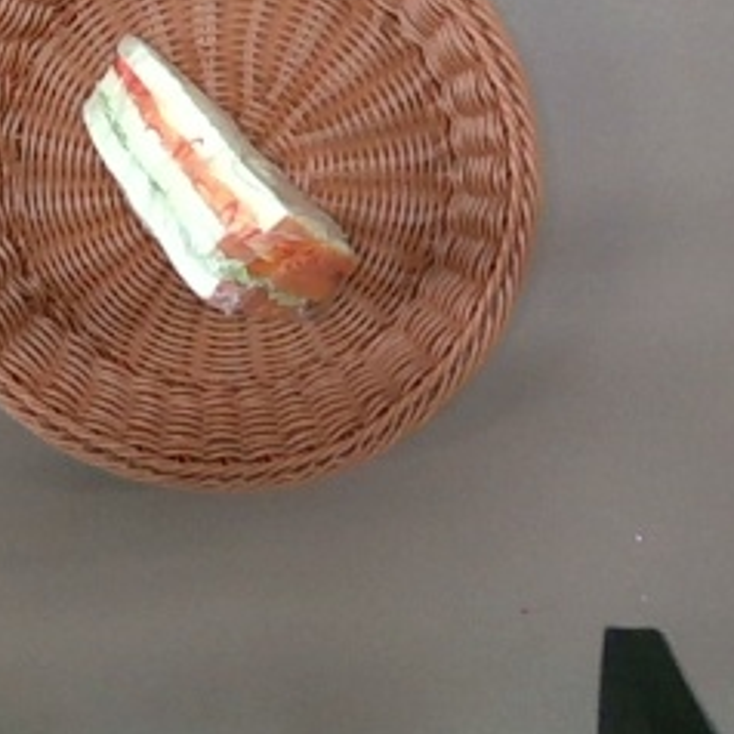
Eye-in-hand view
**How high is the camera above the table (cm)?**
59.1 cm

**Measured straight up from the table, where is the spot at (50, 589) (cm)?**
0.0 cm

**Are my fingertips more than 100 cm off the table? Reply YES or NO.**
NO

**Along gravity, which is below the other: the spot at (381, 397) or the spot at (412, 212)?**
the spot at (412, 212)

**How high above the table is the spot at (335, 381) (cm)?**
2.7 cm

